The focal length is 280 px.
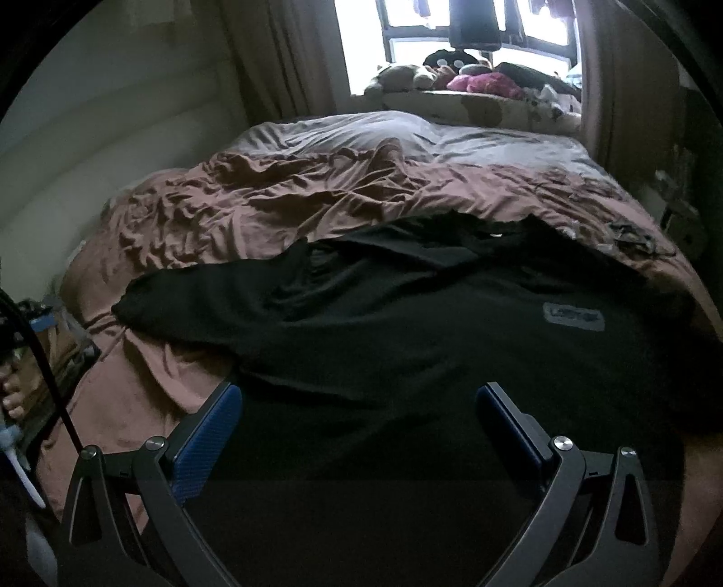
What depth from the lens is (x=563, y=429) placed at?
0.659 ft

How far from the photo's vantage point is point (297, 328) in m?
0.35

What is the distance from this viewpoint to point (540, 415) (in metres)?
0.22

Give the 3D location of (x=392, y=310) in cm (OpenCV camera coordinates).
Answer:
(4.0, 0.7, 33.4)

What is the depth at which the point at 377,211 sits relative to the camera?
1.564ft

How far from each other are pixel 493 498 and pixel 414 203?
444 millimetres

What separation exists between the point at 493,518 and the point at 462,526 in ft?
0.09

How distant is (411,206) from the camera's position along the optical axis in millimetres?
463

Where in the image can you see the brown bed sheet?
(235, 212)

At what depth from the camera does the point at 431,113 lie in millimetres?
1152

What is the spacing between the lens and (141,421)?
0.955 ft

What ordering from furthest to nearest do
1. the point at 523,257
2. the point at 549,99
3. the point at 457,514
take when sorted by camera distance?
the point at 549,99
the point at 523,257
the point at 457,514

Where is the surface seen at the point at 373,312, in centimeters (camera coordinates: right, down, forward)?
(1.8, 0.9, 34.0)

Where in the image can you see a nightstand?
(678,212)

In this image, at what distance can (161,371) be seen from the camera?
1.137 feet

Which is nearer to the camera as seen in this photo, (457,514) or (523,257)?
(457,514)

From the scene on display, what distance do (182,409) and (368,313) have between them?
0.912ft

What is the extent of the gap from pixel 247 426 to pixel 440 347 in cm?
22.8
